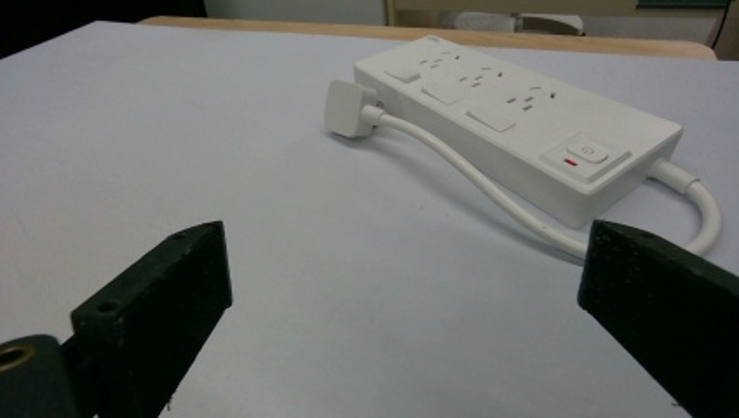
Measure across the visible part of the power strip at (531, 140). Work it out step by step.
Real size: about 21.4 cm
Opposite edges: (356, 77), (641, 181)
Apparent size = sqrt((641 - 356)^2 + (181 - 77)^2) = 303 px
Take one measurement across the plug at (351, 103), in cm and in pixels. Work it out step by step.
Real size: about 3.6 cm
Opposite edges: (346, 137), (355, 83)
Apparent size = sqrt((355 - 346)^2 + (137 - 83)^2) = 55 px
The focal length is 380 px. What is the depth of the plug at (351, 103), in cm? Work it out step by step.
Distance from the camera = focal length * real size / apparent size = 380 * 3.6 / 55 = 24.9 cm
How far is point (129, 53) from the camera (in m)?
0.47
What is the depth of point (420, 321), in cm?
16.4
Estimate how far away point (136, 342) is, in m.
0.06
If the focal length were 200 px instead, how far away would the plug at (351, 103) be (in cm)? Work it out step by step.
Distance from the camera = focal length * real size / apparent size = 200 * 3.6 / 55 = 13.1 cm
